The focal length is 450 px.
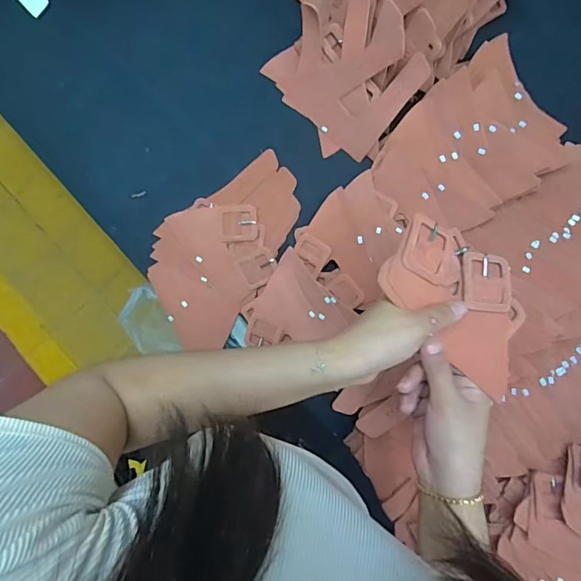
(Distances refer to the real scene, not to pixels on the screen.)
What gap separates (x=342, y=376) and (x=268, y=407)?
0.06m

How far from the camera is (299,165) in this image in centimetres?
61.2

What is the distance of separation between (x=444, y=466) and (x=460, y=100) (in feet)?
1.31

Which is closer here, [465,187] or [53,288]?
[465,187]

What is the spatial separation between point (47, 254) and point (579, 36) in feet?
4.79

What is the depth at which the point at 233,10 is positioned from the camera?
0.60 meters

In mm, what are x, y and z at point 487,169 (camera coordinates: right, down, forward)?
(238, -147, 526)

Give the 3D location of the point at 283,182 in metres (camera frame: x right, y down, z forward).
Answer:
(-0.009, -0.146, 0.589)

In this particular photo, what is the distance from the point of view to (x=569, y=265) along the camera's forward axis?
51.0 centimetres

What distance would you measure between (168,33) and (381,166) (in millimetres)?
350

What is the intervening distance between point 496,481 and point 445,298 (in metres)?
0.29

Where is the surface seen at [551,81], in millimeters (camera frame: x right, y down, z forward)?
(346, -278, 566)

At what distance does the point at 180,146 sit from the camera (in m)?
0.62

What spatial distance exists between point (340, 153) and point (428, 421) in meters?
0.36

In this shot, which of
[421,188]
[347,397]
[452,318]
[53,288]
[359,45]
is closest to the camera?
[452,318]

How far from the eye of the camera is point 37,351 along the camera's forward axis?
144.0 cm

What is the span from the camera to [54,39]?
601 millimetres

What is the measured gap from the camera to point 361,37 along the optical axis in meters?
0.48

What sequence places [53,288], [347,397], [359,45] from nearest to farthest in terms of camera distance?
[359,45], [347,397], [53,288]

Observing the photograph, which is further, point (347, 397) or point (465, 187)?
point (347, 397)

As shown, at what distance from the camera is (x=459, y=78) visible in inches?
20.11

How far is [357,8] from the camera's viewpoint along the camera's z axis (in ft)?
1.53
